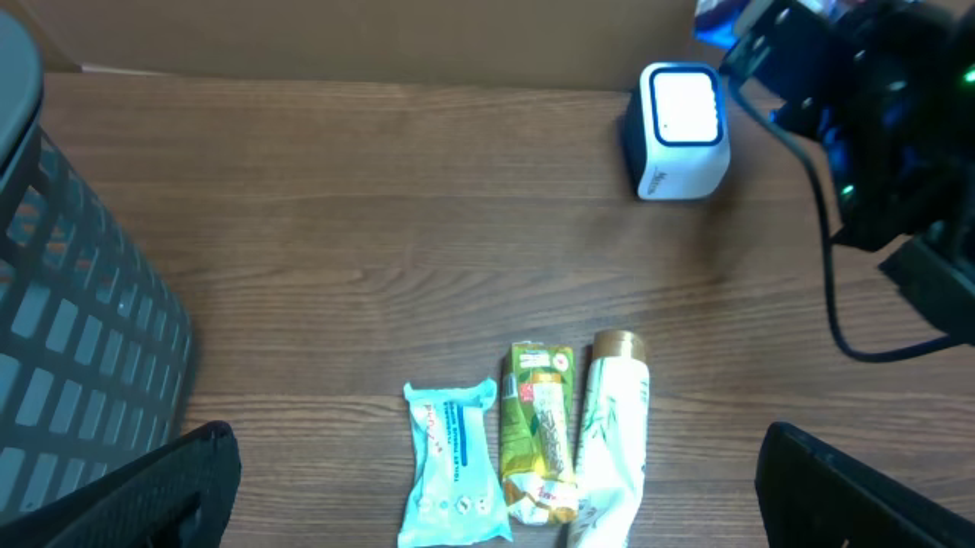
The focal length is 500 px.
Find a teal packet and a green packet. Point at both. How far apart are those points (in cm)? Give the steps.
Teal packet: at (454, 516), depth ≈ 36.6 cm
Green packet: at (540, 367), depth ≈ 39.8 cm
Gap across the image ≈ 12.4 cm
Depth gap = 39.8 − 36.6 = 3.2 cm
Distance = √(gap across the image² + depth gap²) = √(12.4² + 3.2²) = 12.8 cm
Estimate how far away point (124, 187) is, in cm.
49.9
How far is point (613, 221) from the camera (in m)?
0.521
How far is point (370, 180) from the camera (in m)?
0.523
